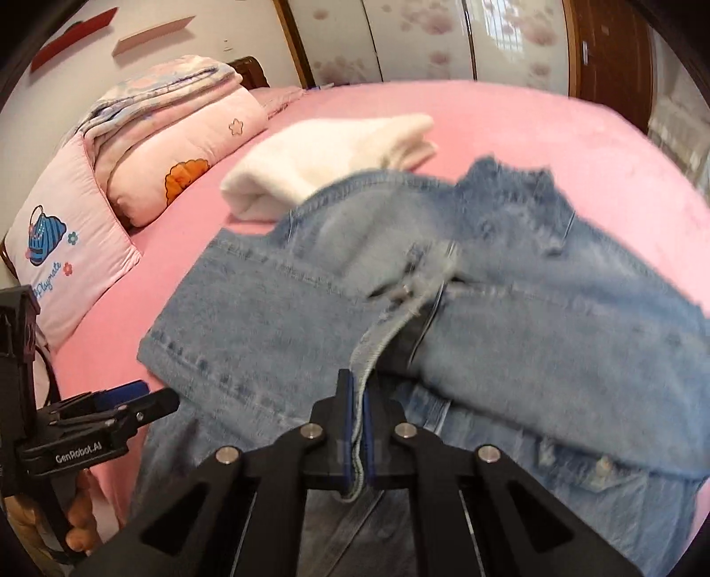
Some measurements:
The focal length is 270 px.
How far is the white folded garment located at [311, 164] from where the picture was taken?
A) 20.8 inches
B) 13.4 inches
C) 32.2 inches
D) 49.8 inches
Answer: B
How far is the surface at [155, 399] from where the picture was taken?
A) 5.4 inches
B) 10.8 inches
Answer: A
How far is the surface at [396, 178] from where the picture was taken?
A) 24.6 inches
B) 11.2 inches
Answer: B
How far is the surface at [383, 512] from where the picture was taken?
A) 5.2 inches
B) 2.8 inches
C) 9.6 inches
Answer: A
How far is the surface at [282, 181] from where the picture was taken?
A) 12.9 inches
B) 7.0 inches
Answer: A
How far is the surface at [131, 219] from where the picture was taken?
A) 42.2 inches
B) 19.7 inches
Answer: B
